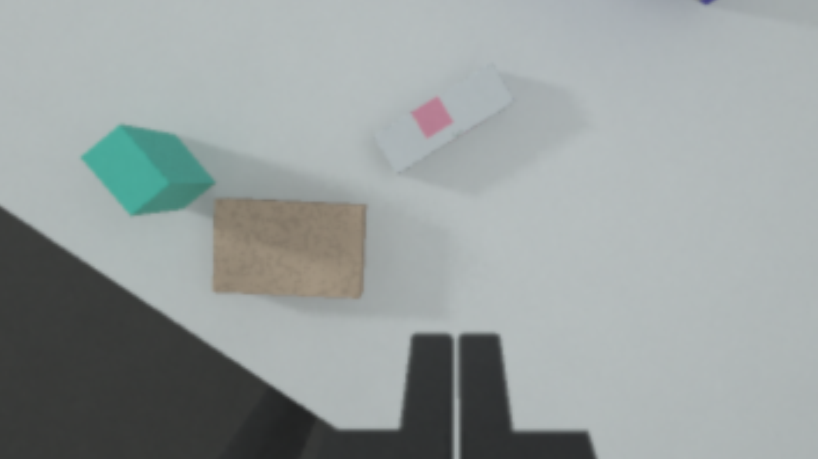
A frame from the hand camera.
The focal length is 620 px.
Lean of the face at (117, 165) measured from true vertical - 90 degrees
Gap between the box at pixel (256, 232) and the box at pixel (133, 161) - 13 millimetres
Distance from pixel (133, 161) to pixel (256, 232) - 91 millimetres
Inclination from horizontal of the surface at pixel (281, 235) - 0 degrees
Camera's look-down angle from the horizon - 85 degrees
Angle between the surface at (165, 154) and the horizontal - 90 degrees
